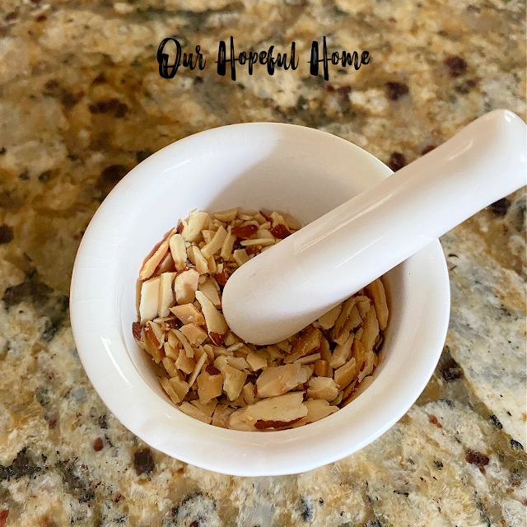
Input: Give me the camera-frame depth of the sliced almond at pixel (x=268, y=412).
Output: The distance from the camera to the sliced almond at pixel (x=268, y=412) is 7.9 in.
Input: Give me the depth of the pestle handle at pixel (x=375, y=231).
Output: The distance from the camera to the pestle handle at pixel (x=375, y=231) is 7.2 in.
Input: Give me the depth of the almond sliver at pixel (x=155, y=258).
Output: The distance from the camera to the almond sliver at pixel (x=155, y=258) is 8.7 in.
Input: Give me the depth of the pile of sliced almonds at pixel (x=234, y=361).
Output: The distance from the camera to the pile of sliced almonds at pixel (x=234, y=361) is 8.5 in.
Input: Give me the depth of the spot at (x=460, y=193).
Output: The distance from the camera to the spot at (x=460, y=193) is 6.8 in.
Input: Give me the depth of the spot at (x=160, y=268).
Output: The distance from the camera to the spot at (x=160, y=268) is 8.8 in.
